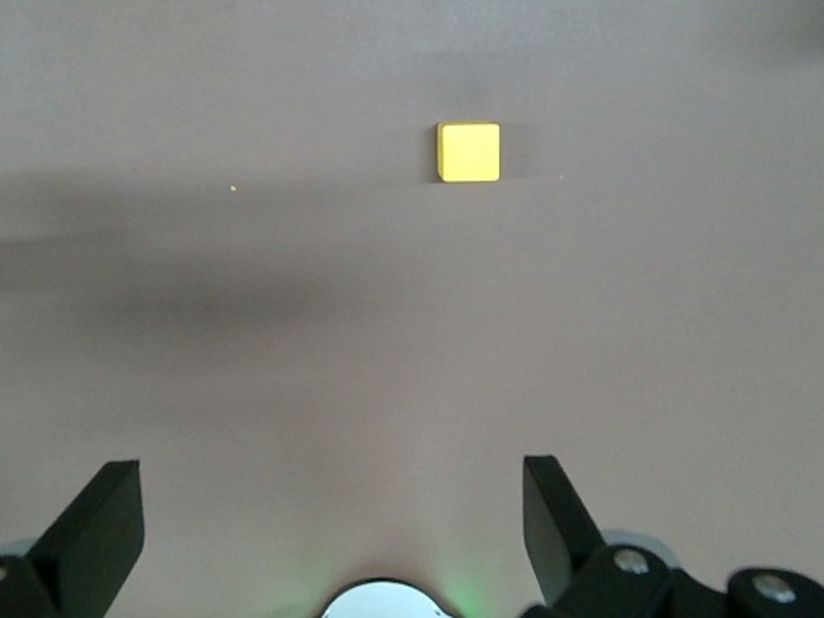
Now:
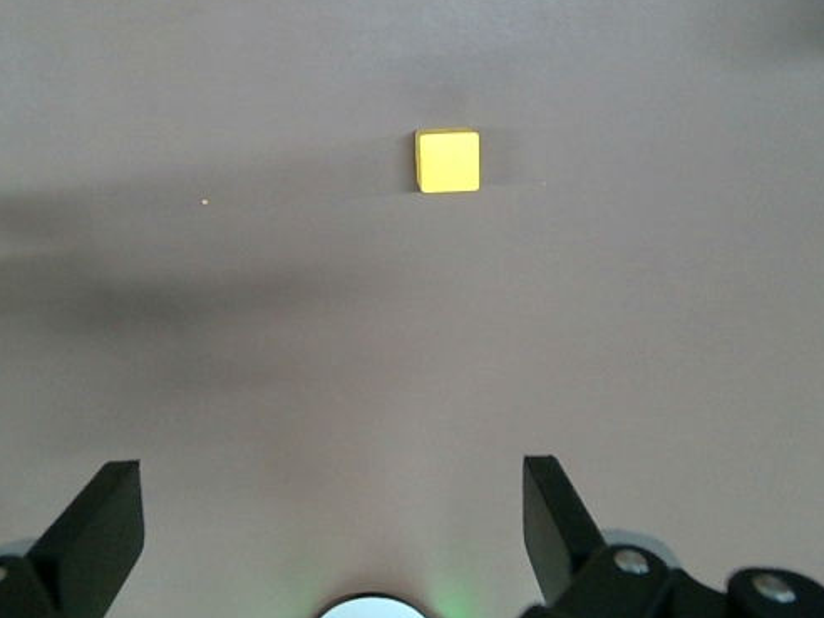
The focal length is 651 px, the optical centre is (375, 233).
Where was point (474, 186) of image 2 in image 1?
[494, 177]
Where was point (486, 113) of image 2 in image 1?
[506, 107]
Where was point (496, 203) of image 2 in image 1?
[514, 194]
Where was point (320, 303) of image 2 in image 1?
[341, 289]
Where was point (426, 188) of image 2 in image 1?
[447, 177]
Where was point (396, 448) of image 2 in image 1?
[411, 433]
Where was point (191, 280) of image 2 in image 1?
[217, 264]
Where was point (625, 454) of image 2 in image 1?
[635, 446]
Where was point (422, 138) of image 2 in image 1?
[445, 129]
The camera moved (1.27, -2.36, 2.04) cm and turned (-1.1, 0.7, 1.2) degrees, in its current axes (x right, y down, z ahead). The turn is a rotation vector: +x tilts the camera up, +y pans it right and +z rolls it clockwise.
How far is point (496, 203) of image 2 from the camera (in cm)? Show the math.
Same point in image 1: (514, 194)
Lens distortion: small
With the camera's turn undone = (514, 194) rotated by (1.1, -0.7, -1.2) degrees = (505, 179)
Parallax in y = 179 - 203 = -24 px
Pixels from centre = 179 - 233 = -54 px
Depth = (focal length * move down - pixels from centre * move ahead) / parallax = (651 * (-2.36) - (-54) * 2.04) / (-24) = (-1536.36 - (-110.16)) / (-24) = -1426.2 / (-24) = 59.4 cm
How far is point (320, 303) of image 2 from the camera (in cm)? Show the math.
Same point in image 1: (341, 289)
Lens distortion: small
With the camera's turn undone = (341, 289) rotated by (1.1, -0.7, -1.2) degrees = (334, 277)
Parallax in y = 277 - 303 = -26 px
Pixels from centre = 277 - 233 = 44 px
Depth = (focal length * move down - pixels from centre * move ahead) / parallax = (651 * (-2.36) - 44 * 2.04) / (-26) = (-1536.36 - 89.76) / (-26) = -1626.12 / (-26) = 62.5 cm
